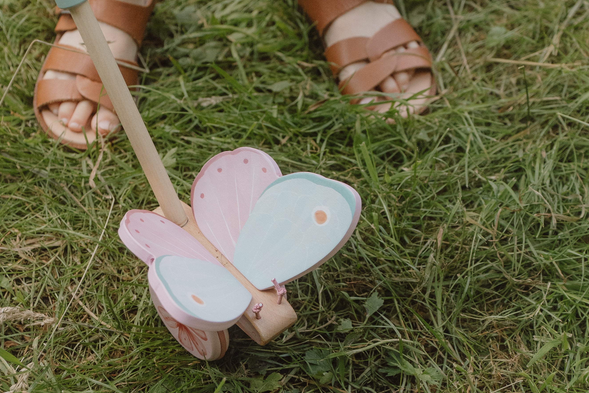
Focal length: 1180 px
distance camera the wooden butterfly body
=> Around 72.0 cm.
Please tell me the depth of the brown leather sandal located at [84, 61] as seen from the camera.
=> Around 86.3 cm.
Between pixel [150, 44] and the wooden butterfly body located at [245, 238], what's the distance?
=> Around 25.8 cm.
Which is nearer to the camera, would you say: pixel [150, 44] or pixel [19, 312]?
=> Pixel [19, 312].
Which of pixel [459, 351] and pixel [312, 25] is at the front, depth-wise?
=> Pixel [459, 351].
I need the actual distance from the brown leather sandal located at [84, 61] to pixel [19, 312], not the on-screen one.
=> Around 20.7 cm.
